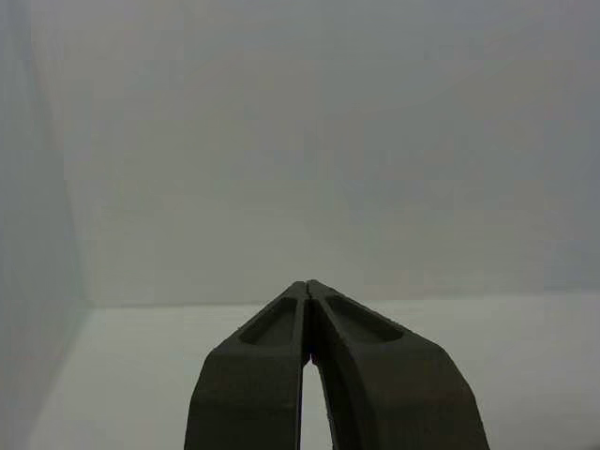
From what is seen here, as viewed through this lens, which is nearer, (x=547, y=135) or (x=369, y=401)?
(x=369, y=401)

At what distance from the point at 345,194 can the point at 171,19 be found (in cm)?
32.6

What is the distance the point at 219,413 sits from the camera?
69 millimetres

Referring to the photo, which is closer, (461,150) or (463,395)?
(463,395)

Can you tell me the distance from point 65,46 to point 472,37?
0.52 metres

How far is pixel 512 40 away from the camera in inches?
20.56

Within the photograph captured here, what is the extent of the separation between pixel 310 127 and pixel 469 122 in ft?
0.71

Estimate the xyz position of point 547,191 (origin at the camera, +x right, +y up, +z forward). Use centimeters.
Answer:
(37.2, 5.0, 62.7)

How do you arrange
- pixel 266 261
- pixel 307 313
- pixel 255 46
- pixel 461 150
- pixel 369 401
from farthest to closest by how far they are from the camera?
pixel 266 261 → pixel 461 150 → pixel 255 46 → pixel 307 313 → pixel 369 401

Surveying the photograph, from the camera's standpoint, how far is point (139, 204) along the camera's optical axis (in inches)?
23.44

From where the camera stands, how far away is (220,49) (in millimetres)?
507

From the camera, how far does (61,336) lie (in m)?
0.57

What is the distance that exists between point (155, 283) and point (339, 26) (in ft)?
1.54

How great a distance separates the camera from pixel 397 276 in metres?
0.68

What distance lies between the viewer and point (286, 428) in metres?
0.07

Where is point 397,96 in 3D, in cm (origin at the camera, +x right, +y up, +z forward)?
(12.8, 17.0, 54.1)

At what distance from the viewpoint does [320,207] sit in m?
0.61

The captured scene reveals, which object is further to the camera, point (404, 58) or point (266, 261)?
point (266, 261)

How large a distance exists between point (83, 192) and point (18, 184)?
4.23 inches

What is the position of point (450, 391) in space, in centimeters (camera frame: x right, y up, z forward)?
(2.7, -3.0, 7.3)

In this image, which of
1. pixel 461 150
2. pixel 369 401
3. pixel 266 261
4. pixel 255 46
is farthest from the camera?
pixel 266 261

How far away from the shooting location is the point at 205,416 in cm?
6.9

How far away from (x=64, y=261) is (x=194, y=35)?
1.213 feet
